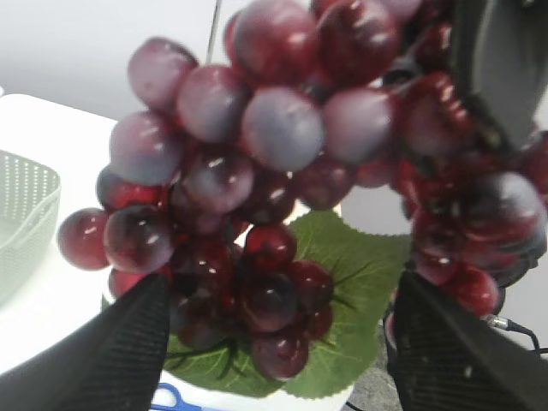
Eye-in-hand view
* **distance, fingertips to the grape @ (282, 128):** 5cm
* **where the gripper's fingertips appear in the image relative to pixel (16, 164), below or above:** below
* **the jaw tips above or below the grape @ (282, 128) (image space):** below
